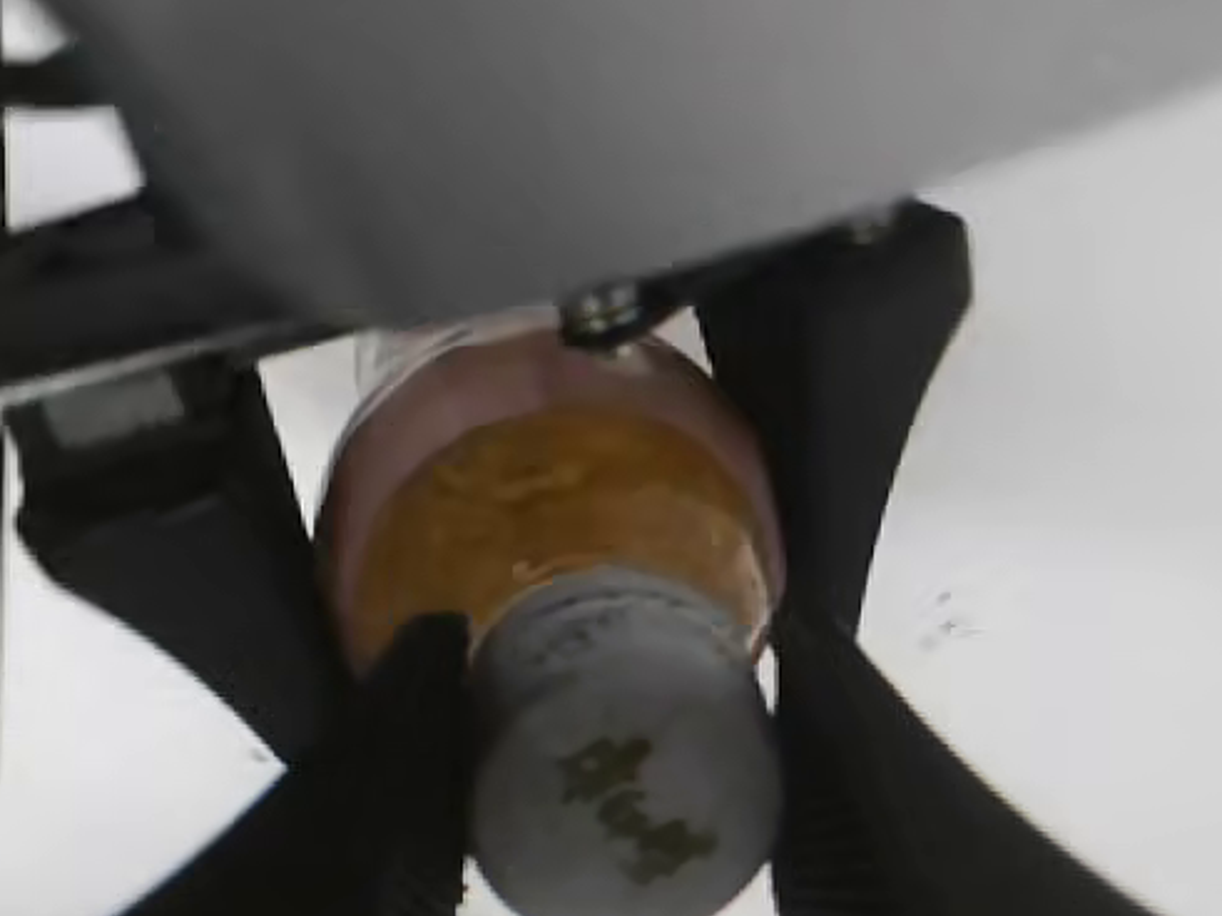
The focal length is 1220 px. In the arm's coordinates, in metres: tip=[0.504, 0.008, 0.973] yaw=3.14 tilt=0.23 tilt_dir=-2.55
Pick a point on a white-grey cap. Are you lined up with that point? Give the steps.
White-grey cap: at (628, 780)
Where the gripper would land: (626, 715)
Error right in the picture ≈ -0.004 m
Error up in the picture ≈ 0.004 m
Picture right, in the arm's axes = (cos(yaw), sin(yaw)) = (cos(3.14), sin(3.14)) = (-1.000, 0.002)
Picture up, in the arm's axes = (-sin(yaw), cos(yaw)) = (-0.002, -1.000)
Move = error right * picture right + error up * picture up = -0.004 * (-1.000, 0.002) + 0.004 * (-0.002, -1.000) = (0.004, -0.004) m
Goal = tip + move = (0.504, 0.008) + (0.004, -0.004) = (0.508, 0.004) m
Length of the move = sqrt(0.004^2 + (-0.004)^2) = 0.006 m
Lined up (within 0.02 m)? 0.006 < 0.02, so yes
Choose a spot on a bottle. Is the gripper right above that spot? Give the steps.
Bottle: at (558, 494)
Where the gripper would land: (626, 715)
Error right in the picture ≈ -0.004 m
Error up in the picture ≈ 0.017 m
Picture right, in the arm's axes = (cos(yaw), sin(yaw)) = (cos(3.14), sin(3.14)) = (-1.000, 0.002)
Picture up, in the arm's axes = (-sin(yaw), cos(yaw)) = (-0.002, -1.000)
Move = error right * picture right + error up * picture up = -0.004 * (-1.000, 0.002) + 0.017 * (-0.002, -1.000) = (0.004, -0.017) m
Goal = tip + move = (0.504, 0.008) + (0.004, -0.017) = (0.508, -0.009) m
Length of the move = sqrt(0.004^2 + (-0.017)^2) = 0.017 m
Lined up (within 0.02 m)? 0.017 < 0.02, so yes
